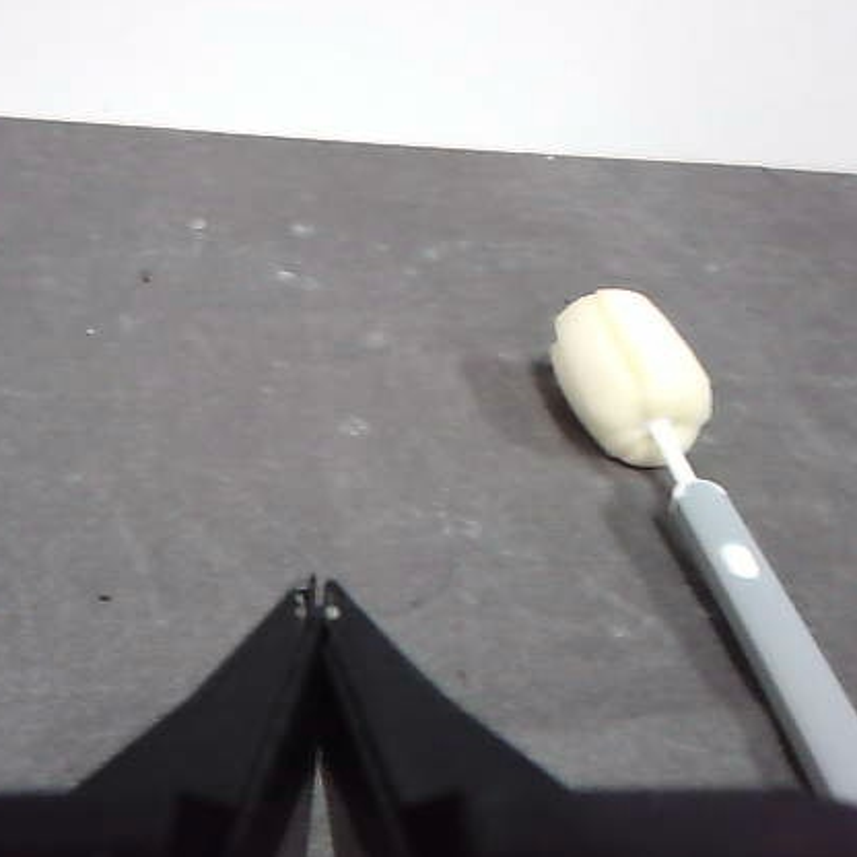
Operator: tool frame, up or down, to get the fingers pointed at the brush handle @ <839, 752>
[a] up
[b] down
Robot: [b]
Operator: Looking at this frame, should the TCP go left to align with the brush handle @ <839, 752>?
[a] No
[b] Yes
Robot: [a]
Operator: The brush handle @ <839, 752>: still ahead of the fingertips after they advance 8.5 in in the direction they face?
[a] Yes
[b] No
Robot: [b]
